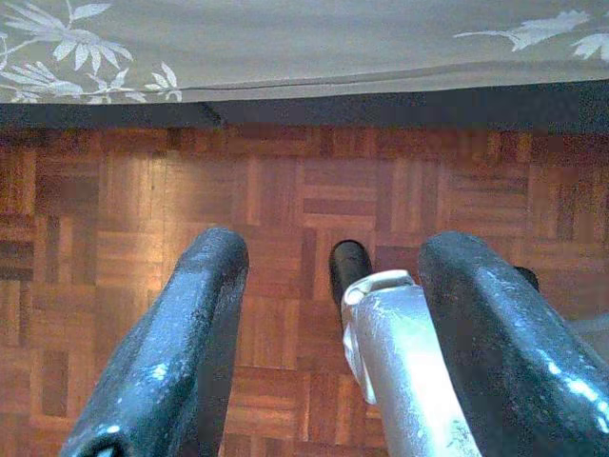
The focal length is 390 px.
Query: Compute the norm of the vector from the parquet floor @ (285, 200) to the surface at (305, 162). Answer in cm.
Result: Roughly 7.6 centimeters in a straight line.
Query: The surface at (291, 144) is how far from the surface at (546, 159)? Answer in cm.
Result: Close to 44.2 centimeters.
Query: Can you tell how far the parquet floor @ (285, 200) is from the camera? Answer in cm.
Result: The camera is 68.7 centimeters from the parquet floor @ (285, 200).
